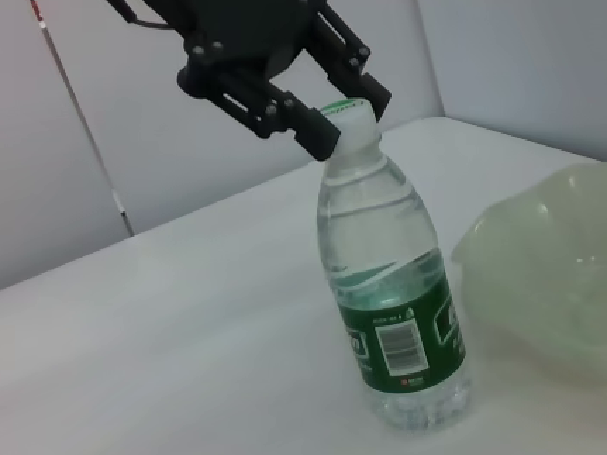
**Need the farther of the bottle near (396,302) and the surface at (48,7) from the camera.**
the surface at (48,7)

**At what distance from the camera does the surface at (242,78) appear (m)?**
approximately 0.406 metres

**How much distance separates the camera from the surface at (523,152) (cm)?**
approximately 78.2 centimetres

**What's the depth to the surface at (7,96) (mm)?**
approximately 824 millimetres

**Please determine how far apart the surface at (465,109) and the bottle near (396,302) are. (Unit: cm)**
approximately 50.2 centimetres

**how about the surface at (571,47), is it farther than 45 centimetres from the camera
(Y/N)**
Y

